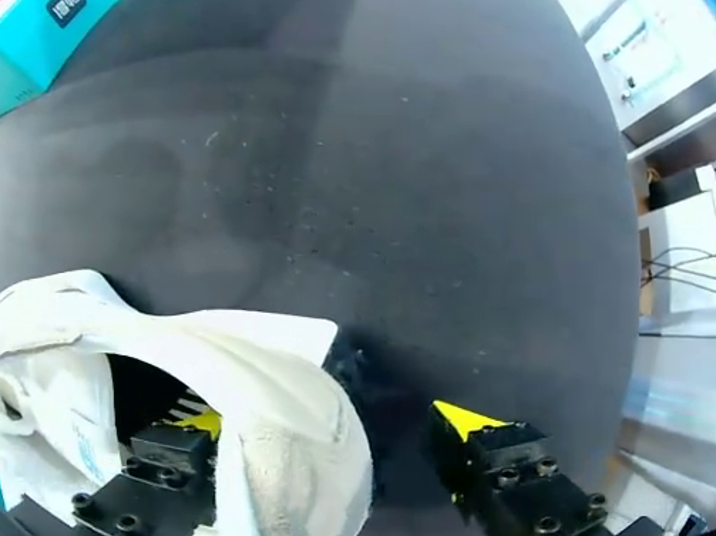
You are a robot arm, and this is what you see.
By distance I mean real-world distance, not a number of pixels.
pixel (373,149) / pixel (470,498) distance: 0.17m
pixel (202,67) depth value: 0.17m
range pixel (530,201) to pixel (217,263): 0.20m
pixel (151,177) depth from viewpoint: 0.15m
